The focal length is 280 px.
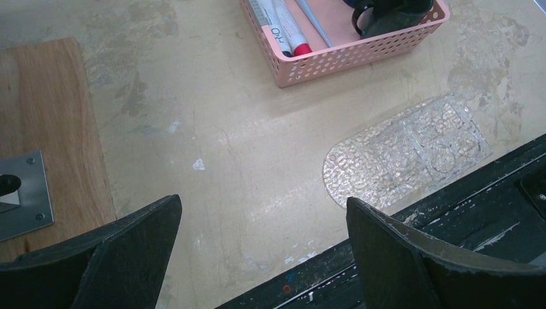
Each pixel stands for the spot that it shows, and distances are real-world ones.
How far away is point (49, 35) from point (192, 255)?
405 millimetres

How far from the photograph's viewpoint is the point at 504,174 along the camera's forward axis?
0.448 metres

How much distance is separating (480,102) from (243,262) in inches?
18.97

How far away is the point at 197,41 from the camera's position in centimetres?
45.5

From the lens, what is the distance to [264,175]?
0.400 metres

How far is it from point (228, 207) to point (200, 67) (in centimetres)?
22.7

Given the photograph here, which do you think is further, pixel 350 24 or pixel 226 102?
pixel 350 24

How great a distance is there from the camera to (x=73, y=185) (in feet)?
1.156

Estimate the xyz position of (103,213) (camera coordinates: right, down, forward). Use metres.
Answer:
(-0.217, 0.073, 0.347)

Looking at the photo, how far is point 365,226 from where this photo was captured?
11.6cm

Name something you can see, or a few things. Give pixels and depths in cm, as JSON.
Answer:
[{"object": "metal plate", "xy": [22, 193], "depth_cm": 33.8}, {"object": "wooden board", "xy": [51, 129], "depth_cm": 37.1}]

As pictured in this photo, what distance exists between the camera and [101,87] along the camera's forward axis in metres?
0.410

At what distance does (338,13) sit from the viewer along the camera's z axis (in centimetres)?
50.7

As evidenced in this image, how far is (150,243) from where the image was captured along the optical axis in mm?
111

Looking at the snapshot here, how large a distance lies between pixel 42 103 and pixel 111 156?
0.120 metres

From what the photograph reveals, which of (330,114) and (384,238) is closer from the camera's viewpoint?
(384,238)

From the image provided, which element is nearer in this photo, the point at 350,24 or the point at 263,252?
the point at 263,252

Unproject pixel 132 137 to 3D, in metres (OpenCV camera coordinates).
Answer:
(-0.205, -0.026, 0.393)
